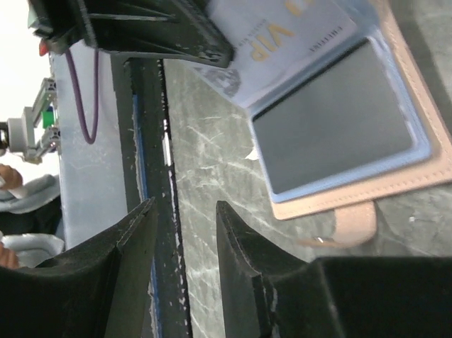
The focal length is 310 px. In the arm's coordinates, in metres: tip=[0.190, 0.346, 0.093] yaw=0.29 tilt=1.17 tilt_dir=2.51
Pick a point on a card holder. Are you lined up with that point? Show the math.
Card holder: at (348, 198)
Spot straight below the gripper: (284, 195)
Offset right in the picture ≈ 0.039 m
Offset up in the picture ≈ 0.003 m
Picture right, in the arm's axes = (cos(yaw), sin(yaw)) = (cos(0.29), sin(0.29)) = (0.958, 0.286)
Picture up, in the arm's axes = (-sin(yaw), cos(yaw)) = (-0.286, 0.958)
Move = offset right · picture right + offset up · picture up = 0.039 · (0.958, 0.286) + 0.003 · (-0.286, 0.958) = (0.037, 0.014) m
Goal = tip + move = (0.190, 0.346) + (0.037, 0.014) = (0.227, 0.360) m
Distance to move = √(0.037² + 0.014²) = 0.040 m
Lined up (within 0.02 m)? 0.040 ≥ 0.02, so no
